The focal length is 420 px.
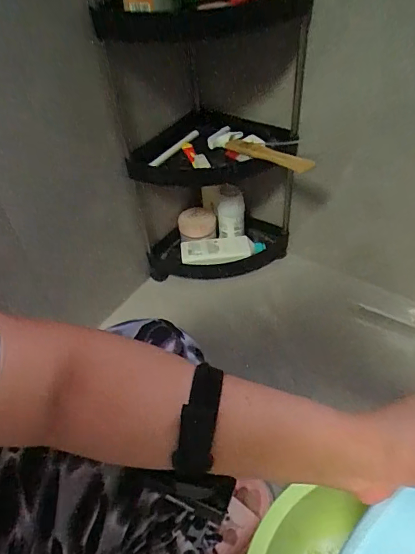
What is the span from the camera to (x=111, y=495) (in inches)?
13.45

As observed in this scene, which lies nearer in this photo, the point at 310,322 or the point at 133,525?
the point at 133,525

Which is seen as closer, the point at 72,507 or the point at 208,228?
the point at 72,507

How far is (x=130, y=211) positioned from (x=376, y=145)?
526mm

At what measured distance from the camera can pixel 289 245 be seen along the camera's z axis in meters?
1.033

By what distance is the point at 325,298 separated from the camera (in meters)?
1.016

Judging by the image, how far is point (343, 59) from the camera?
2.168 ft

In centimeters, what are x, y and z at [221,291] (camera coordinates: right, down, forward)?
(3.5, 3.5, 105.2)

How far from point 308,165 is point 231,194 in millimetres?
236

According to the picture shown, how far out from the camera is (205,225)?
39.96 inches

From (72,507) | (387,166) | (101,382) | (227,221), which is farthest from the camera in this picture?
(227,221)

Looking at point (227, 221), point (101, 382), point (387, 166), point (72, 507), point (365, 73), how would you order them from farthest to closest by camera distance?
1. point (227, 221)
2. point (387, 166)
3. point (365, 73)
4. point (72, 507)
5. point (101, 382)

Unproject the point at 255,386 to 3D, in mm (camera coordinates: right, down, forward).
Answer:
(35, 79, 305)

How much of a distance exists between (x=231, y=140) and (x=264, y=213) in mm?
189

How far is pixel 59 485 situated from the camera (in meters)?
0.333

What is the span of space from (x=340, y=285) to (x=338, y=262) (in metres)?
0.055

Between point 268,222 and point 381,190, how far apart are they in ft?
0.844

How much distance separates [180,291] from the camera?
3.471 ft

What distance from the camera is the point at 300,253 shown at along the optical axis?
102.9 cm

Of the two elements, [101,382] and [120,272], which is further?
[120,272]

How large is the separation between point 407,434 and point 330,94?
612mm

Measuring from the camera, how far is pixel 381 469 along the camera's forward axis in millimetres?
276

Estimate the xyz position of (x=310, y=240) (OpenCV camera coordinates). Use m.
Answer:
(0.248, -0.087, 1.006)
